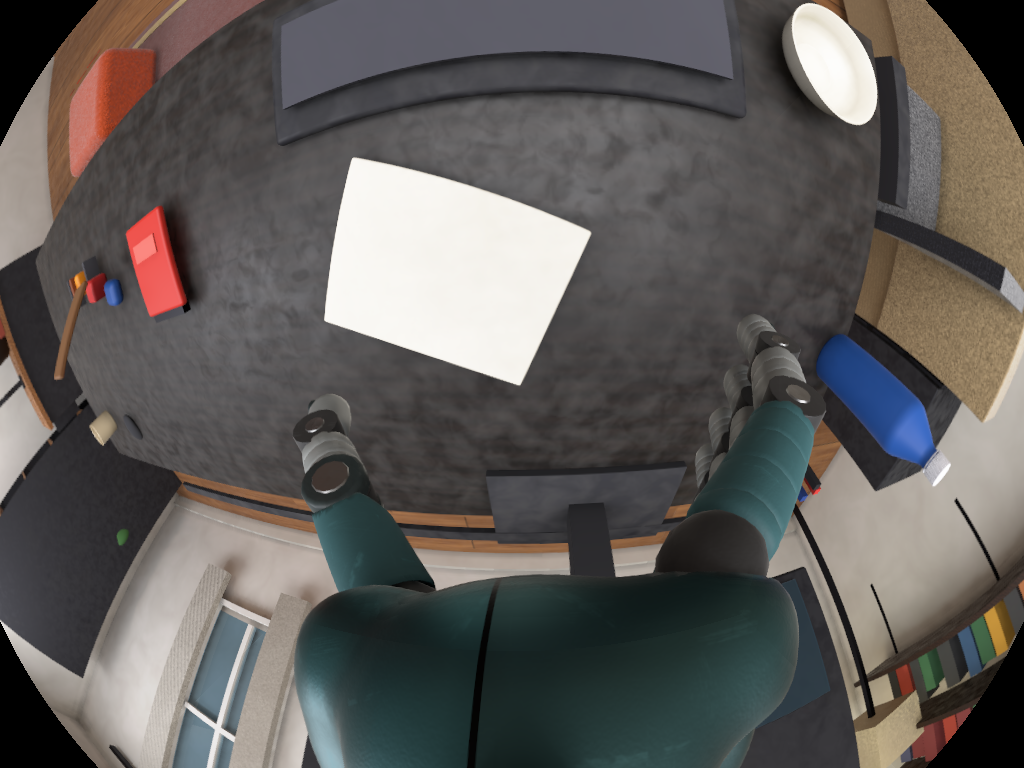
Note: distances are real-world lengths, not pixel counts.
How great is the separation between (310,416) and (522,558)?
7.301ft

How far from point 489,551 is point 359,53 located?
92.80 inches

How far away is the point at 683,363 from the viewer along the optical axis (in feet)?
1.297

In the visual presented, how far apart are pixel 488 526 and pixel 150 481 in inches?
123.14

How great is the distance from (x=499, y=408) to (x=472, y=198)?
26.1 centimetres

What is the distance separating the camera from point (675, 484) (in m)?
0.505

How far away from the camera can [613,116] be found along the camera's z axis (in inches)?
9.67

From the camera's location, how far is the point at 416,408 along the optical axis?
1.480 feet

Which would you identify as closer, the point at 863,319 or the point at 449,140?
the point at 449,140

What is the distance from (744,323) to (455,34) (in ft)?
1.049

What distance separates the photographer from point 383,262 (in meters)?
0.332

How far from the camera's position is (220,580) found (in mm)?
1568

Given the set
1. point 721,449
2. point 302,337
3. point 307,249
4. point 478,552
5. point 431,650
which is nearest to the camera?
point 431,650

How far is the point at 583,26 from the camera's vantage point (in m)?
0.171

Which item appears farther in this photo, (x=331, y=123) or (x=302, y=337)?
(x=302, y=337)

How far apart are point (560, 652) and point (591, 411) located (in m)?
0.430

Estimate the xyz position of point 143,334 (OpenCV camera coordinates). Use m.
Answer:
(-0.745, -0.100, 0.389)

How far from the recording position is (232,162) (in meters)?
0.254

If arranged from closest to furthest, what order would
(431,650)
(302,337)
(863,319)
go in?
(431,650) < (302,337) < (863,319)

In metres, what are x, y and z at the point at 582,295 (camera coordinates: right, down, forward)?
(0.076, -0.096, 0.355)

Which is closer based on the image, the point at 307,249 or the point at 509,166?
the point at 509,166

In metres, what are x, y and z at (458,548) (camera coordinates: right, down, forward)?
(-0.356, 1.096, 2.067)

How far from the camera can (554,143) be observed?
0.267m
